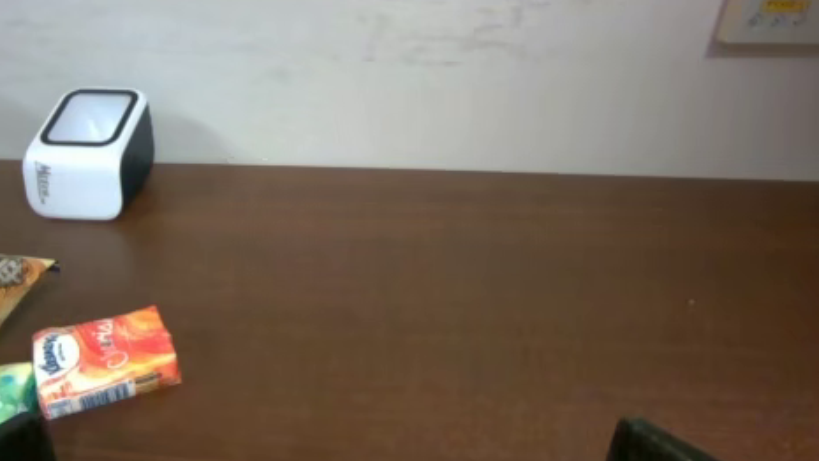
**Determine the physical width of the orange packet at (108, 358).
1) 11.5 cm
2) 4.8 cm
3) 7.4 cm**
2)

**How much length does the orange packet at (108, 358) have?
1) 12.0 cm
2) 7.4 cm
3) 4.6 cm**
2)

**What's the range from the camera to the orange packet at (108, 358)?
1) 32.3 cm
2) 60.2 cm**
1)

